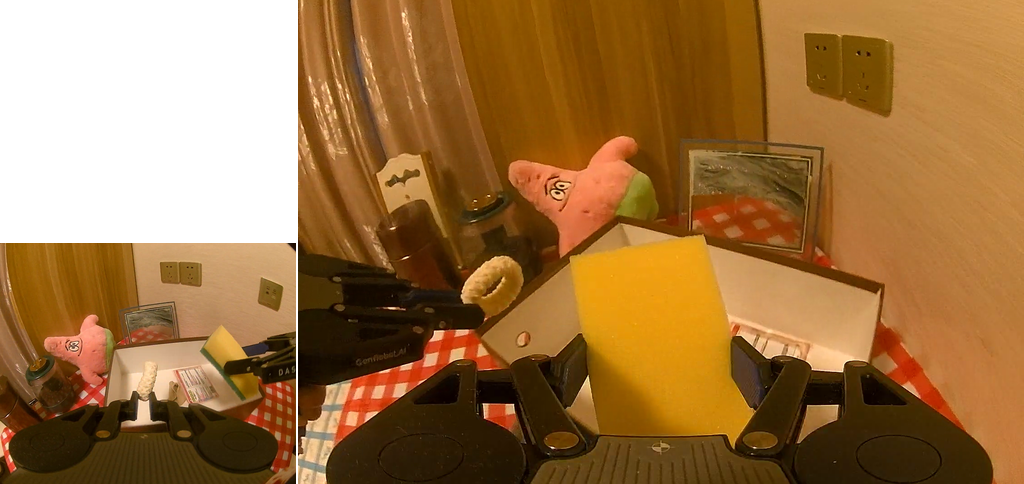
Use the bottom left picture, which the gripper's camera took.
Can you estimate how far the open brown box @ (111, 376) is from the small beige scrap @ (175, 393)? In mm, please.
Roughly 177 mm in a straight line.
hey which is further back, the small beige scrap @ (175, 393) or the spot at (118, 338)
The spot at (118, 338) lies farther out.
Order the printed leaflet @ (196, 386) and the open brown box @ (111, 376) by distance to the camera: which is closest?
That would be the open brown box.
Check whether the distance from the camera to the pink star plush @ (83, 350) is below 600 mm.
Yep
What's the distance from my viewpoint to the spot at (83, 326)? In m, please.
Looks like 0.424 m.
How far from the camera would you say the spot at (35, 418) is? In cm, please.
About 28.9 cm.
